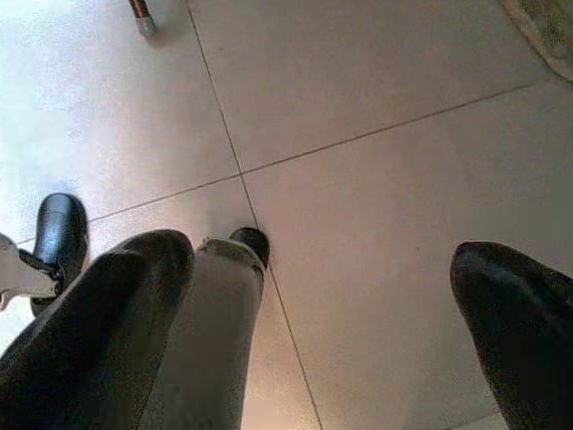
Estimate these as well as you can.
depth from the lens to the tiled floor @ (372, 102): 62 cm
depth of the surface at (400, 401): 63 cm
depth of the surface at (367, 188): 62 cm
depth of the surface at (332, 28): 62 cm
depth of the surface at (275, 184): 62 cm
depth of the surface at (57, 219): 59 cm
